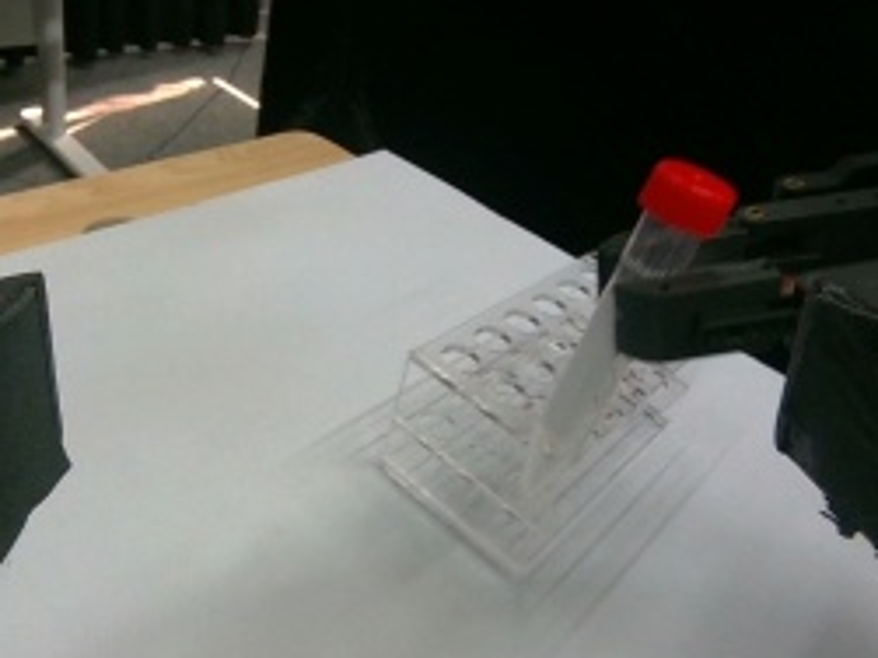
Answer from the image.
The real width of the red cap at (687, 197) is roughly 0.02 m.
